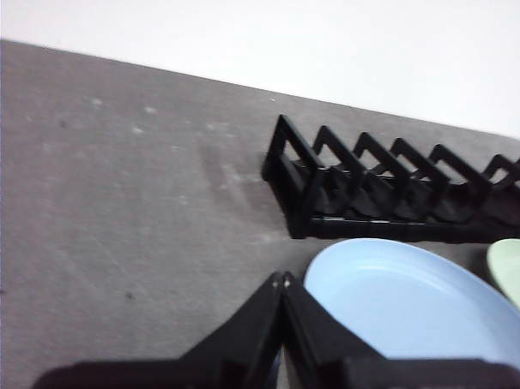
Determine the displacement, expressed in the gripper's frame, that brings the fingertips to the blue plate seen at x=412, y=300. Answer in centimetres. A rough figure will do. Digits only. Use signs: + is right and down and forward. [11, 12, 17]
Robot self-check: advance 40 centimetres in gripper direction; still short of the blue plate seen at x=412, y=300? no
